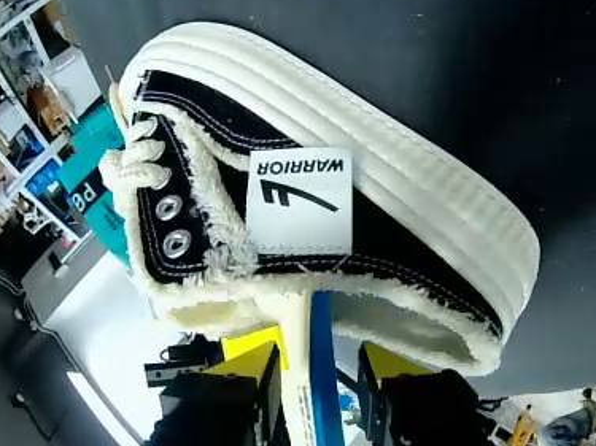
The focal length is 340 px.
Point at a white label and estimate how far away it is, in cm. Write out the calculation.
Location: (299, 188)
Opposite edges: (299, 148), (299, 254)
Size in the image = 254 - 148 = 106 px
True size ≈ 3.4 cm
Distance from the camera = focal length * true size / size in the image = 340 * 3.4 / 106 = 10.9 cm
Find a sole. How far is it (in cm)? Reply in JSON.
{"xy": [461, 216], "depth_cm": 9.1}
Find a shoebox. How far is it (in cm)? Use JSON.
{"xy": [97, 135], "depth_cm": 48.3}
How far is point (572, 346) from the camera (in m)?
0.126
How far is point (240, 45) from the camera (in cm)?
13.0
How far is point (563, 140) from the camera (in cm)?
7.6
